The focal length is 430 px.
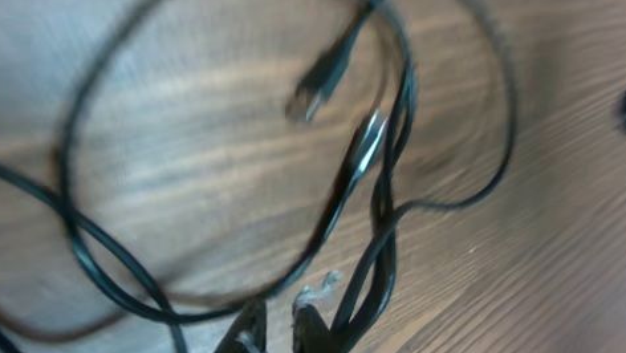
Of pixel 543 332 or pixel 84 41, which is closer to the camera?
pixel 84 41

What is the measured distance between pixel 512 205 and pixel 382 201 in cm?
11.0

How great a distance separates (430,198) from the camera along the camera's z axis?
251mm

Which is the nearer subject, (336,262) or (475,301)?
(336,262)

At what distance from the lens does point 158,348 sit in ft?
0.579

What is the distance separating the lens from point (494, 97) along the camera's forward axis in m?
0.274

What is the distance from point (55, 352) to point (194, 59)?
126 mm

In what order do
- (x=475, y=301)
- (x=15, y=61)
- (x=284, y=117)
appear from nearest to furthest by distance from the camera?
(x=15, y=61) < (x=284, y=117) < (x=475, y=301)

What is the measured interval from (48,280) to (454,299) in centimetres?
22.0

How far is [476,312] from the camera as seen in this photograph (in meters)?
0.280

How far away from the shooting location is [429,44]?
0.242 metres

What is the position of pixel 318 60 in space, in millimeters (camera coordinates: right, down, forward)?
(3, -56, 206)

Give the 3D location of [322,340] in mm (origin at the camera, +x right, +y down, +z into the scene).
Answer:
(2, 28, 73)

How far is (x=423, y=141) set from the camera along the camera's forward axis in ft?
0.806

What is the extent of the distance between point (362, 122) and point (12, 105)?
0.152 meters

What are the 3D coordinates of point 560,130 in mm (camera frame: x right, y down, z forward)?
(174, -32, 313)

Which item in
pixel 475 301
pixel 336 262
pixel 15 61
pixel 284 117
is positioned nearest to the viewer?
pixel 15 61

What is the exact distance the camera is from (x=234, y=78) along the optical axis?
0.606ft

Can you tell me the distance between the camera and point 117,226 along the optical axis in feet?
0.539

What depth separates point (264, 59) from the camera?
7.54 inches

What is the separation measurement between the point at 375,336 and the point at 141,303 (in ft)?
0.421

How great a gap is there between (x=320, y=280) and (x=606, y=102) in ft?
0.911

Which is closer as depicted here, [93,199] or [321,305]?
[93,199]
